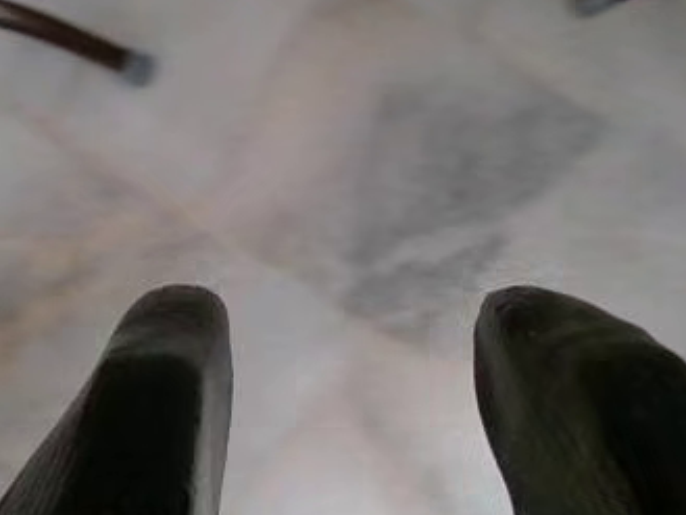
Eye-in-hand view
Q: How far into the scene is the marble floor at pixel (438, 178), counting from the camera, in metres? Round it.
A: The depth is 0.69 metres.
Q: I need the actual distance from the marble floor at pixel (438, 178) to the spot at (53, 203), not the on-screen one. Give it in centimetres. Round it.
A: I get 31 centimetres.
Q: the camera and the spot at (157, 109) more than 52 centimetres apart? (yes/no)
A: yes
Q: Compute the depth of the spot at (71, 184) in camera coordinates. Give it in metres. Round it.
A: Close to 0.64 metres.
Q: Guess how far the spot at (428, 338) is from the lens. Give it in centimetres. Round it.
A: It's about 66 centimetres away.
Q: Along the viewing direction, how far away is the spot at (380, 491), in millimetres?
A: That's 630 millimetres.
